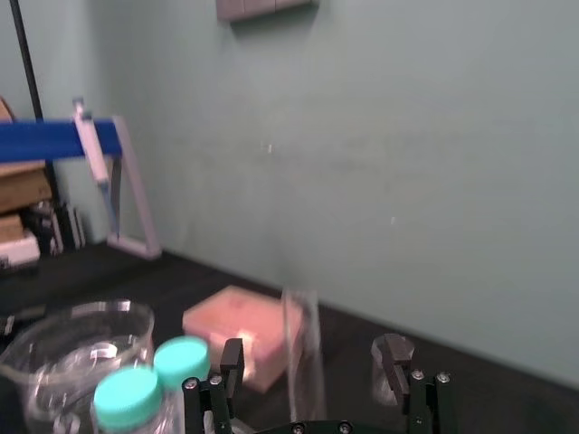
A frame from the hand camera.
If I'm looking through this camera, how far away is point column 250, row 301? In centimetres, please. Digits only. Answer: 43.2
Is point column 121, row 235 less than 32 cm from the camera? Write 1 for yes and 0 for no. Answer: 0
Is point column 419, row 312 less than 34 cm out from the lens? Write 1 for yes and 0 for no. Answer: 0
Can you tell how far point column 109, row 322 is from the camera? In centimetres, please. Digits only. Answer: 29.1
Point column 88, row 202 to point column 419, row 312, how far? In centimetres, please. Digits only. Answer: 145.2
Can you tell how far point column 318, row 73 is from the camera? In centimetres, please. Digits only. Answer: 75.4
